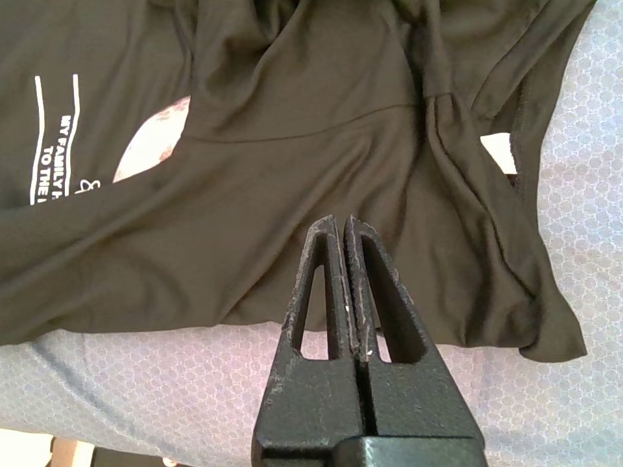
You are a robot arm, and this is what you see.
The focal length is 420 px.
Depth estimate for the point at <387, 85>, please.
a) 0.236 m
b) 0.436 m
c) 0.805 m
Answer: a
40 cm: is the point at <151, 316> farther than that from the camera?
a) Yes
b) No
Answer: b
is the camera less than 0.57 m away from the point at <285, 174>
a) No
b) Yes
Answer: b
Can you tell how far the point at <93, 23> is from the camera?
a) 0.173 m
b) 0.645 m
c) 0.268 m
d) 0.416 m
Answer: c
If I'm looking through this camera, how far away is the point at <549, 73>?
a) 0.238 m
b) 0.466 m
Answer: a
